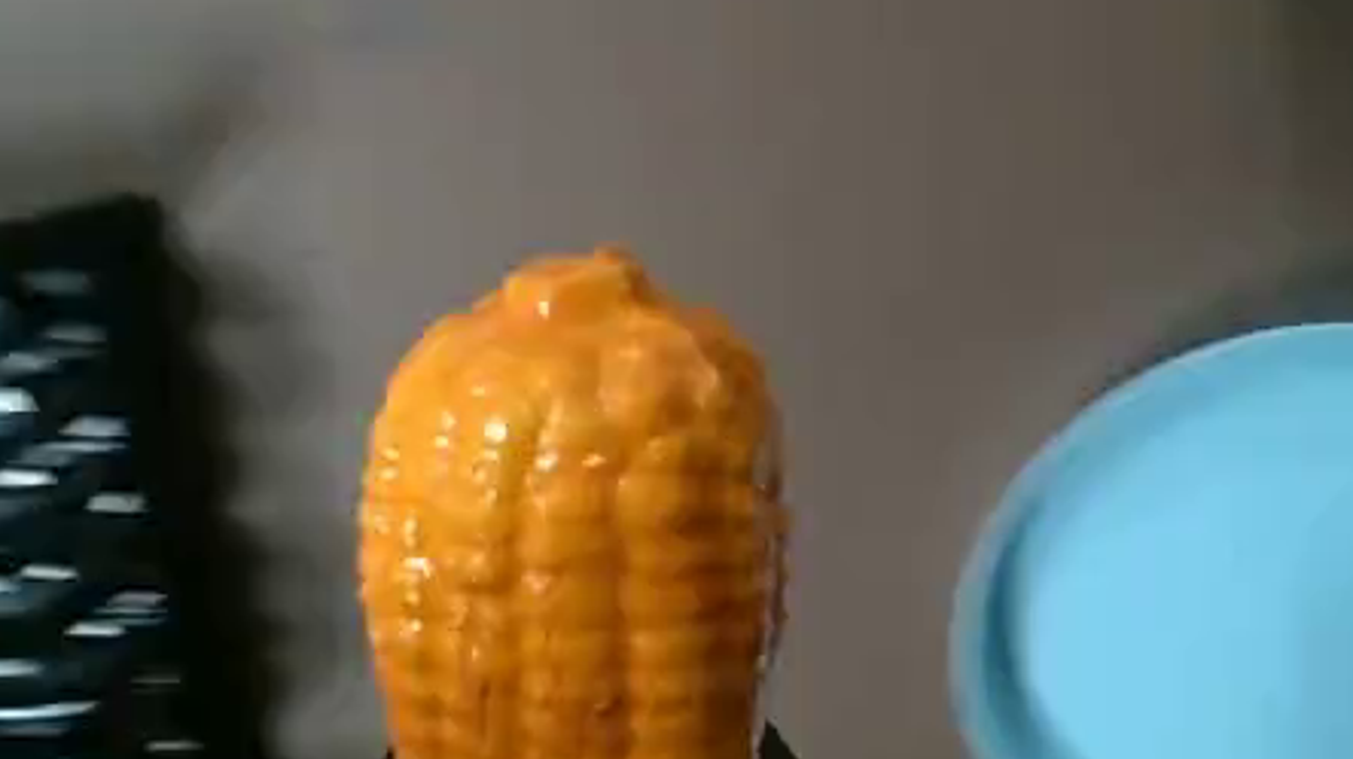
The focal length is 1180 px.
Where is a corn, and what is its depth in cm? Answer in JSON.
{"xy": [568, 489], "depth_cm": 10.9}
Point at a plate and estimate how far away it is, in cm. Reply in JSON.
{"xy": [1299, 614], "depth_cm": 33.1}
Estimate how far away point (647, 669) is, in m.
0.112
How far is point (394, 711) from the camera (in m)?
0.118
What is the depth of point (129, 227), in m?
0.328
